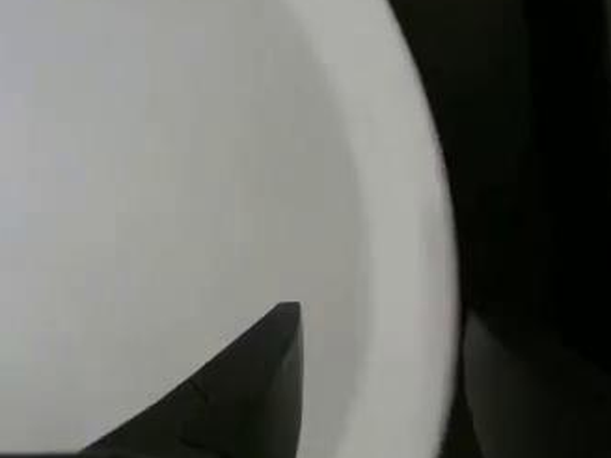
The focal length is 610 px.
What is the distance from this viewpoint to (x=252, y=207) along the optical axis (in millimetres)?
145

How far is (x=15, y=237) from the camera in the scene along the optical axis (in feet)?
0.527

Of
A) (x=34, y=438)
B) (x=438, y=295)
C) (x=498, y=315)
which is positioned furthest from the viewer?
(x=34, y=438)

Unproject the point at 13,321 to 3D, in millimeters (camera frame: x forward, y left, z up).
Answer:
(163, 77, -24)

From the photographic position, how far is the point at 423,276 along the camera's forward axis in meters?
0.129

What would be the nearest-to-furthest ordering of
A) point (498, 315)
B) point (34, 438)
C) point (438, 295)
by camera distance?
point (498, 315)
point (438, 295)
point (34, 438)

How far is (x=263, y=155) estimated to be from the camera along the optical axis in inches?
5.62

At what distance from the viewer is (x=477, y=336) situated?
3.74 inches

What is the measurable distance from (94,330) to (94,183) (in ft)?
0.125

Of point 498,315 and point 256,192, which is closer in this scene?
point 498,315

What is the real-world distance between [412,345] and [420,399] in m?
0.012

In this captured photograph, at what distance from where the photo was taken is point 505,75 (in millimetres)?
135

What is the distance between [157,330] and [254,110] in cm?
6.1

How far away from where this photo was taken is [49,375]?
16.2 centimetres

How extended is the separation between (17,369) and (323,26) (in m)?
0.119

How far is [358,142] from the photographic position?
0.132 metres

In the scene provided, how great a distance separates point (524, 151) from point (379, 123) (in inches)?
1.41

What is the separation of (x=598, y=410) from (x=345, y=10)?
0.092 metres

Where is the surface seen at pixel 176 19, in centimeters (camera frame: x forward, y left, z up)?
(14.4, 3.0, 5.0)

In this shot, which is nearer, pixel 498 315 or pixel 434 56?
pixel 498 315

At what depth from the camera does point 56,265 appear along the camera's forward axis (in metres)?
0.160

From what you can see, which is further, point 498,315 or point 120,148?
point 120,148

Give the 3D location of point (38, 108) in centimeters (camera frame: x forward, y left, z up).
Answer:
(15.5, 6.8, 3.1)
